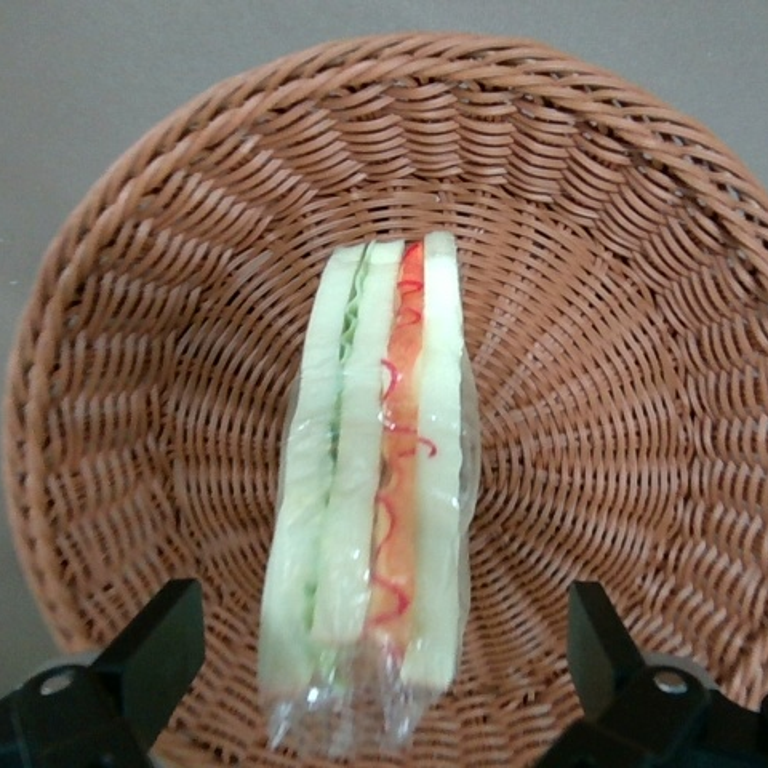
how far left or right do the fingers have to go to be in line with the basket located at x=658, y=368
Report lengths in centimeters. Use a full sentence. The horizontal offset in the image from the tool tip to the basket located at x=658, y=368 is 10.1 cm right.
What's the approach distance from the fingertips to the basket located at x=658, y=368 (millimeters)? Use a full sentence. The forward offset of the basket located at x=658, y=368 from the gripper's fingertips along the approach axis is 92 mm.
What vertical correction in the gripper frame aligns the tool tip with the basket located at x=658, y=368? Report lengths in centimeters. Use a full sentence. In the gripper's frame, the vertical correction needed to align with the basket located at x=658, y=368 is 4.7 cm up.
